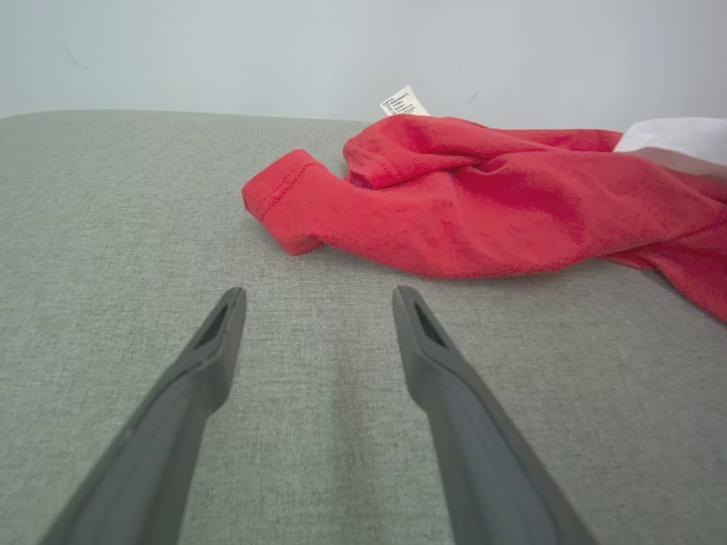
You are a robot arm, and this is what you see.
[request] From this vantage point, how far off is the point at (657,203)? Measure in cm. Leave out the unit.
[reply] 20.3
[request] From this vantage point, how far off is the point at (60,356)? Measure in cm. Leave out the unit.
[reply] 12.9
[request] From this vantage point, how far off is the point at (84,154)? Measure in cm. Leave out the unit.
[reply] 24.4
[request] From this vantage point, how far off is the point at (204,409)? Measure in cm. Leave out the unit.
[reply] 7.5
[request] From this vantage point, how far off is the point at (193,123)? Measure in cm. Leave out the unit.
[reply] 31.2
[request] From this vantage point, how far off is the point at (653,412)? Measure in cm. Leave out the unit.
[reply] 16.2
